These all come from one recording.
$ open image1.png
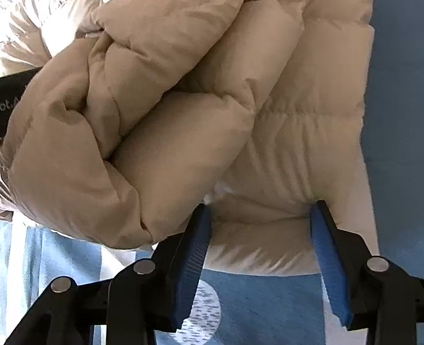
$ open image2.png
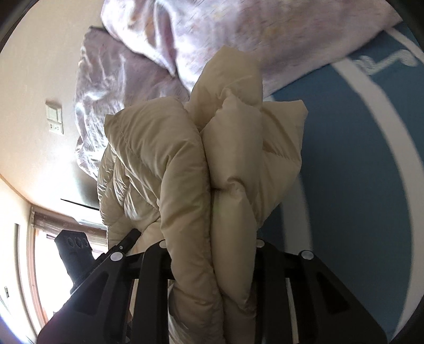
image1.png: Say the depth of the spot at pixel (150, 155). The camera is 9.6cm from the spot at pixel (150, 155).
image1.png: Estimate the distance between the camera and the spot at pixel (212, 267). 13.1cm from the camera.
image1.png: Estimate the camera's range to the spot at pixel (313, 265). Roughly 11.7cm.
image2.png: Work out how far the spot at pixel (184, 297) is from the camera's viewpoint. Depth: 5.5cm.
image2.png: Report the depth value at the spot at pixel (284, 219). Around 14.1cm.
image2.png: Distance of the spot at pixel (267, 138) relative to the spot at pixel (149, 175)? It's about 7.5cm.
